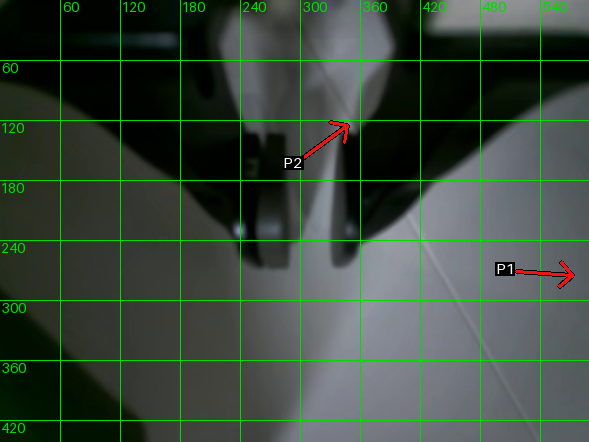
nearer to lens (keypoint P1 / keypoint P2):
keypoint P2
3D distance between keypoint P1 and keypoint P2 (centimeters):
14.6
